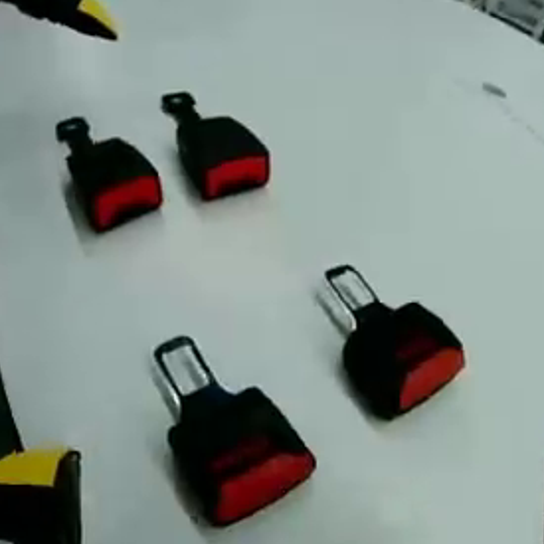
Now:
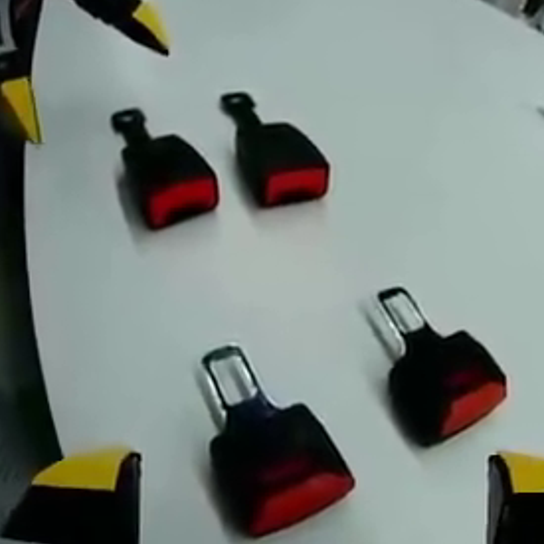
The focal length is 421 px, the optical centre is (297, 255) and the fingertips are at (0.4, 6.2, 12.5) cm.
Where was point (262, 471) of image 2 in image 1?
[222, 458]
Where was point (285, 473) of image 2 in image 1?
[245, 458]
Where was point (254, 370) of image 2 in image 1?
[205, 358]
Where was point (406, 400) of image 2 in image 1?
[361, 376]
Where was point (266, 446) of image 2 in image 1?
[223, 432]
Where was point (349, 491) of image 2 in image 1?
[311, 472]
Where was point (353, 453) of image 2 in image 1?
[310, 433]
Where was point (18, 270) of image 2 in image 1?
out of view
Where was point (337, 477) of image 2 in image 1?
[297, 459]
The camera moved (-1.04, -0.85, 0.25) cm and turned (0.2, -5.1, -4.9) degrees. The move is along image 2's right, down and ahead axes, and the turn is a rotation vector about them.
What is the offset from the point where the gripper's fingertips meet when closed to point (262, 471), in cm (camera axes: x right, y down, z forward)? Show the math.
Same point in image 1: (222, 458)
Lens distortion: too large to triangulate
Depth ≈ 15.5 cm
Right of the camera ≈ -1.4 cm
Down from the camera ≈ 8.8 cm
Offset = (right, down, depth) - fingertips = (-1.4, 8.8, 15.5) - (0.4, 6.2, 12.5) = (-1.8, 2.6, 3.0) cm
If I closed now, would that point be between the fingertips? no
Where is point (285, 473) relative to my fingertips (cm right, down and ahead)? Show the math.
Same point in image 1: (245, 458)
Lens distortion: too large to triangulate
Depth ≈ 15.5 cm
Right of the camera ≈ -0.5 cm
Down from the camera ≈ 8.9 cm
Offset = (right, down, depth) - fingertips = (-0.5, 8.9, 15.5) - (0.4, 6.2, 12.5) = (-0.9, 2.7, 3.0) cm
If I closed now, would that point be between the fingertips? no
